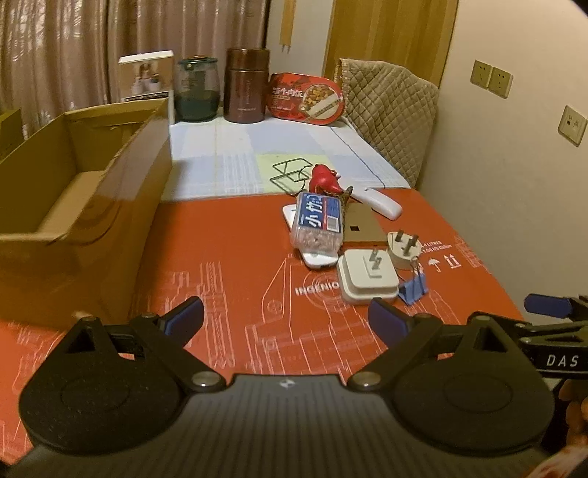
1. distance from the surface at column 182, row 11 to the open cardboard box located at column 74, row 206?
52 inches.
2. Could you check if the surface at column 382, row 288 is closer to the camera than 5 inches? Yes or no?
No.
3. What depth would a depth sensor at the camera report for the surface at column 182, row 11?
40 inches.
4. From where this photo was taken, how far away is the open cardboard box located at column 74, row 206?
13 inches.
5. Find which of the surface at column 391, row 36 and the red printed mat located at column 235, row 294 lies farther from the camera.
The surface at column 391, row 36.
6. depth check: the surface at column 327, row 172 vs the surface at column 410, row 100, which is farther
The surface at column 410, row 100.
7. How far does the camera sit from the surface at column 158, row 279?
11 inches.
